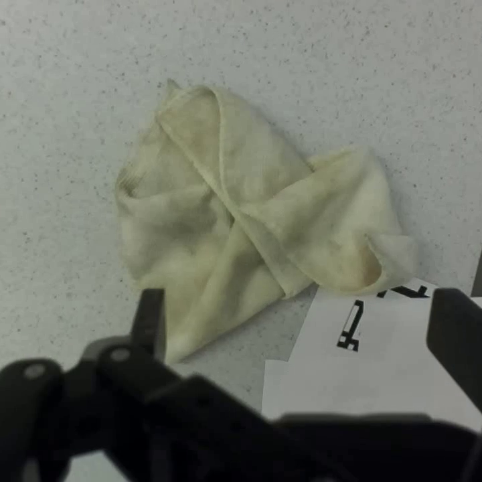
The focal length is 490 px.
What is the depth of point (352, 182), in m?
0.31
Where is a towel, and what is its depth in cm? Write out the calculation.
Location: (253, 221)
Endpoints: (121, 239), (371, 153)
Apparent size = √((371 − 121)² + (239 − 153)²) = 264 px
Actual size ≈ 17.4 cm
Depth = focal length × actual size / apparent size = 490 × 17.4 / 264 = 32.3 cm
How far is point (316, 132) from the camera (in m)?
0.34
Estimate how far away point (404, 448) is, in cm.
8.8
